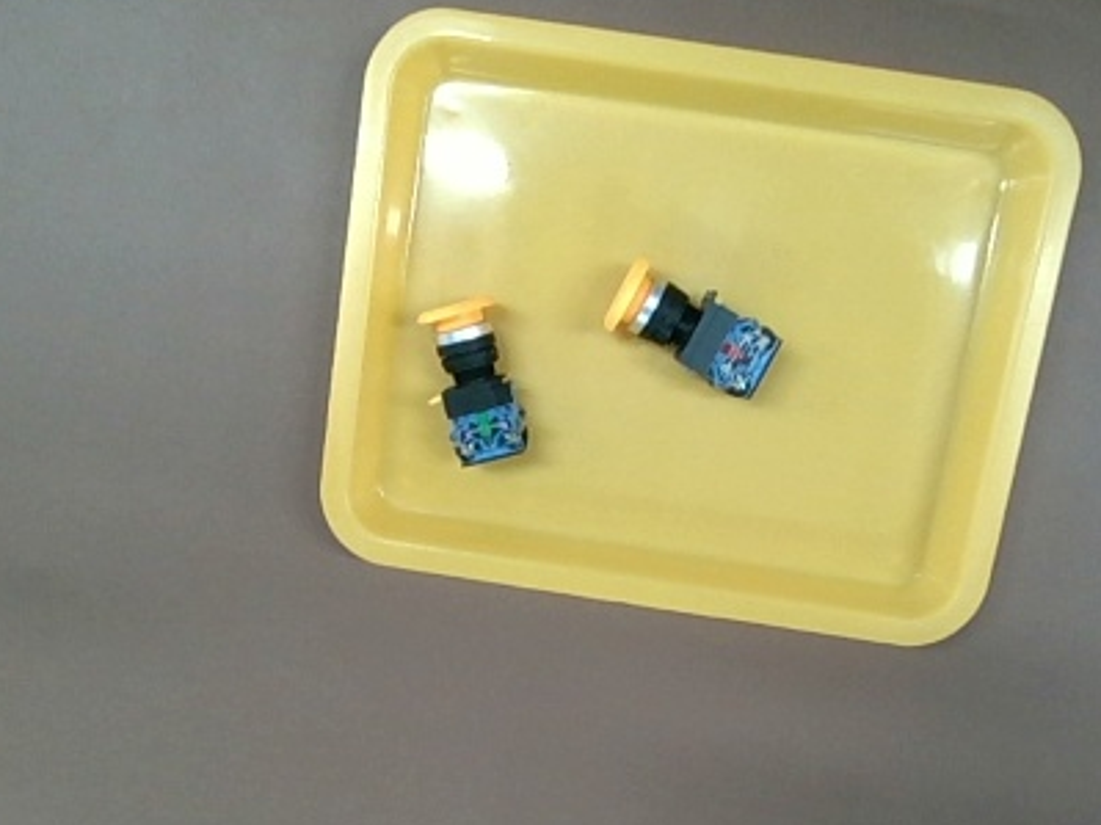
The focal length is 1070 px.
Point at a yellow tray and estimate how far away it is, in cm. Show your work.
Location: (878, 213)
Edges: (347, 274), (1032, 378)
Span in pixels = √((1032 − 347)² + (378 − 274)²) = 693 px
Actual span ≈ 33.1 cm
Depth = focal length × actual span / span in pixels = 1070 × 33.1 / 693 = 51.1 cm
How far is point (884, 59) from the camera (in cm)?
50.8
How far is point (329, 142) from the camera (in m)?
0.53
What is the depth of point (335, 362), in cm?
52.2
